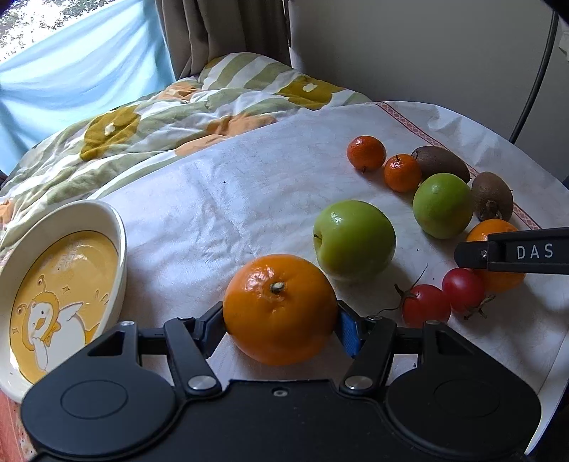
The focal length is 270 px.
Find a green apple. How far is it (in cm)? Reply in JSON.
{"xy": [354, 236], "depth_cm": 15.1}
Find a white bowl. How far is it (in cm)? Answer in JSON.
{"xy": [81, 215], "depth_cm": 20.7}
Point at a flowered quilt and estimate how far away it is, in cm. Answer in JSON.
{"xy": [242, 92], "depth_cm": 73.0}
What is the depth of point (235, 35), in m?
0.909
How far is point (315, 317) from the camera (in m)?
0.117
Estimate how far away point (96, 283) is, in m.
0.182
